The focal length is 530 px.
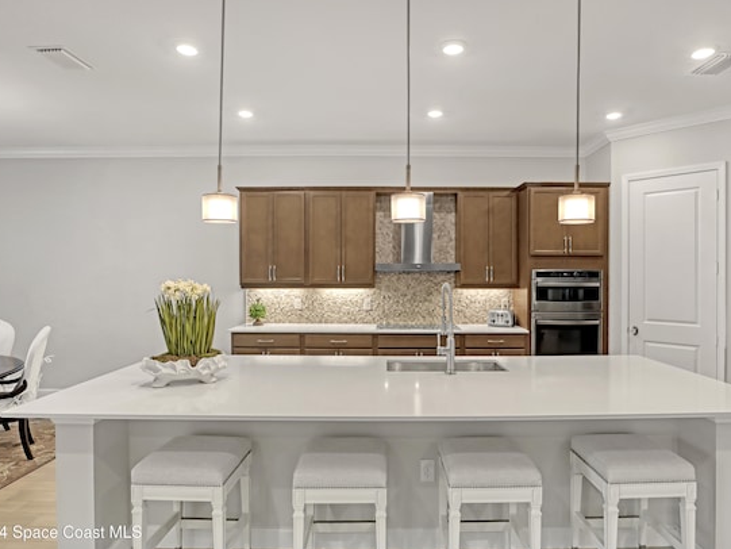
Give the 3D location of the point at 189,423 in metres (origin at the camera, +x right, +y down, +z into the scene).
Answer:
(-0.86, 0.74, 2.66)

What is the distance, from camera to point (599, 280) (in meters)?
4.91

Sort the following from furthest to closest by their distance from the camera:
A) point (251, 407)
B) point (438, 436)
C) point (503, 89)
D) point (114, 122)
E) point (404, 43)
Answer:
point (114, 122), point (503, 89), point (404, 43), point (438, 436), point (251, 407)

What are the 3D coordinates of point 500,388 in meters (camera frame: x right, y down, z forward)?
(0.63, 0.53, 2.43)

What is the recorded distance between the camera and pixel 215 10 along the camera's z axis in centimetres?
284

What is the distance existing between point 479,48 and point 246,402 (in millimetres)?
2468

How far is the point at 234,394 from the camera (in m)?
2.36

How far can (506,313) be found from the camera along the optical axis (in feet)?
17.4

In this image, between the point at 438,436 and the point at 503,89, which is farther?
the point at 503,89

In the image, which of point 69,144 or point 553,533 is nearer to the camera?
point 553,533

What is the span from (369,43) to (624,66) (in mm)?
1728

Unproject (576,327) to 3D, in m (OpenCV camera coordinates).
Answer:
(1.99, 0.50, 4.91)

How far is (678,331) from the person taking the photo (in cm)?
454

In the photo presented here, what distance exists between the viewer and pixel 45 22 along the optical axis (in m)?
3.02

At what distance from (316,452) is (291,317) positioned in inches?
137

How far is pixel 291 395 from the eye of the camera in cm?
232

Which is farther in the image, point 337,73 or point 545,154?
point 545,154

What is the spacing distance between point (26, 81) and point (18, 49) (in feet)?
2.08

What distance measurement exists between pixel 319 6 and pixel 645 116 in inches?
125

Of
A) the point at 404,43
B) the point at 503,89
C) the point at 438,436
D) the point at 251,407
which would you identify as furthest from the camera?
the point at 503,89

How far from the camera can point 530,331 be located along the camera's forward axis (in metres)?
4.96

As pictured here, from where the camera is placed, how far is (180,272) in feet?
19.3

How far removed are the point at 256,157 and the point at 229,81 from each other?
6.39ft
